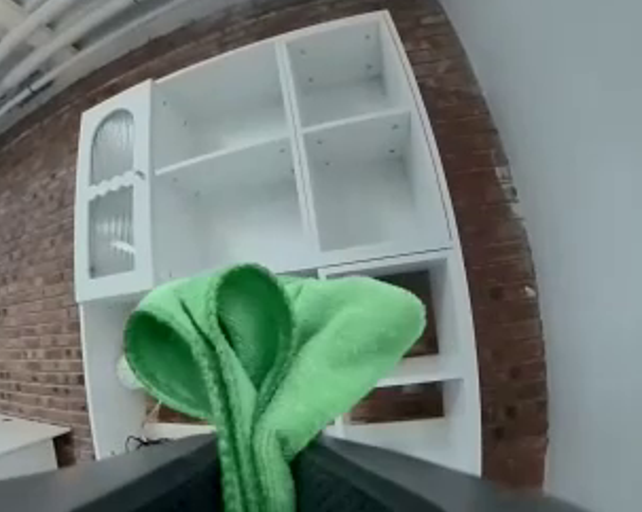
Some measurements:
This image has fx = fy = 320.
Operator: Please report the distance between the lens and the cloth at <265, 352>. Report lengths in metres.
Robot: Approx. 0.094 metres
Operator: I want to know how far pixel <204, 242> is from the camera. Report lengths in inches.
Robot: Approx. 39.3 inches
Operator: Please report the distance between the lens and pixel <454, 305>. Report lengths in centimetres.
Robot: Approx. 65.5 centimetres
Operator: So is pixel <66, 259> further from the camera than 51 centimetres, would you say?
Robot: Yep
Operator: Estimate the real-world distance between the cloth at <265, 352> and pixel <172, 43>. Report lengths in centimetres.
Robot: Approx. 170.4 centimetres
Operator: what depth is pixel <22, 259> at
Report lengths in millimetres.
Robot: Approx. 1238 millimetres
